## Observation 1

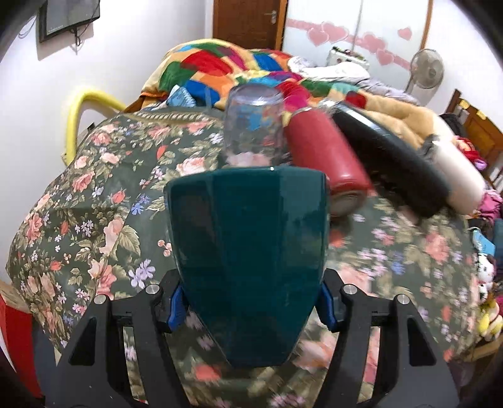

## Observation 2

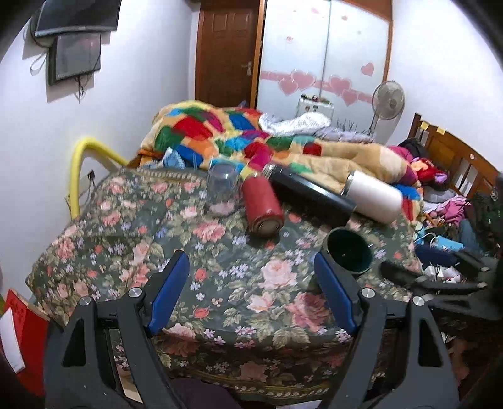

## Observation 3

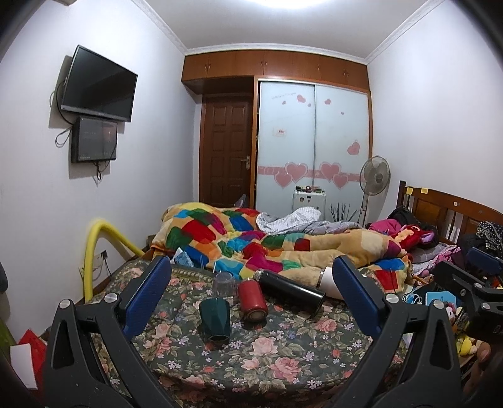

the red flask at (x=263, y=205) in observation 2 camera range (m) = 0.31
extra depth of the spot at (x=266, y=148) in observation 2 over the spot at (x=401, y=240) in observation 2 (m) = 0.40
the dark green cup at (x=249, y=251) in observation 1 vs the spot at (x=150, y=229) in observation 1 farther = spot at (x=150, y=229) in observation 1
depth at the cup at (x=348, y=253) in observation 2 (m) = 0.24
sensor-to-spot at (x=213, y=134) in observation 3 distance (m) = 2.83
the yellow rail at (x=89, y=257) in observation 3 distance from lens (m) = 0.87
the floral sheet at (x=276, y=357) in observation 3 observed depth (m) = 0.29
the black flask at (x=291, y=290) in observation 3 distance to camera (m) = 0.44
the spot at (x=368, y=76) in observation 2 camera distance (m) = 1.55
